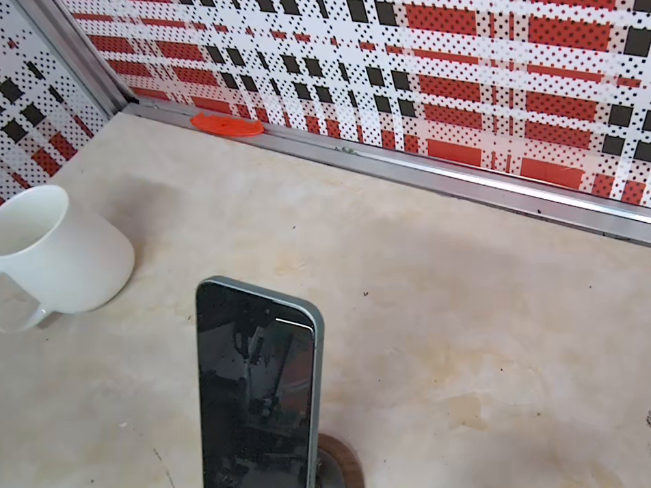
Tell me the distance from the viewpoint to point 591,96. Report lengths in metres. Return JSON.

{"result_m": 0.394}

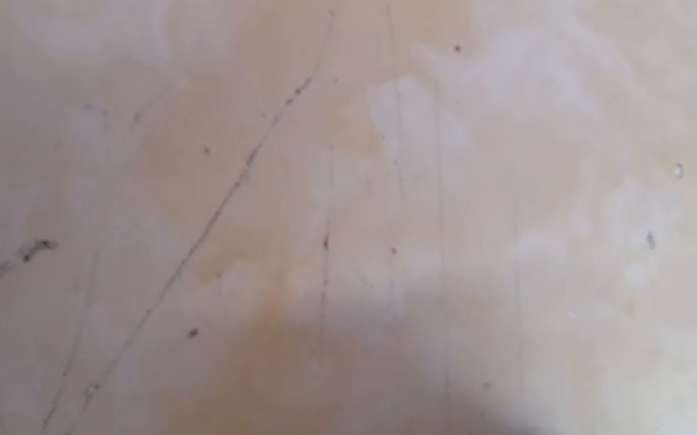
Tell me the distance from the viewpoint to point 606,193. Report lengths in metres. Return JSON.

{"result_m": 0.112}

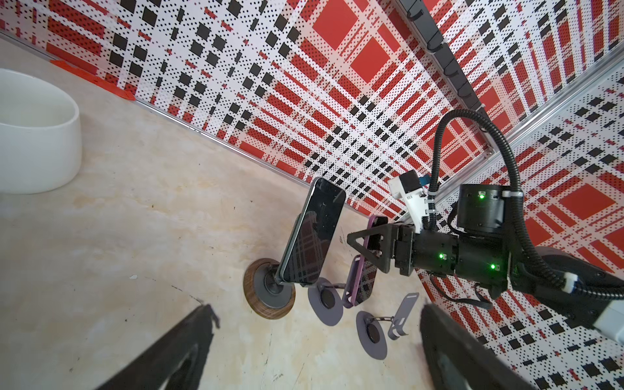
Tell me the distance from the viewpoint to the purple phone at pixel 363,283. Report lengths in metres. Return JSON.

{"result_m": 0.371}

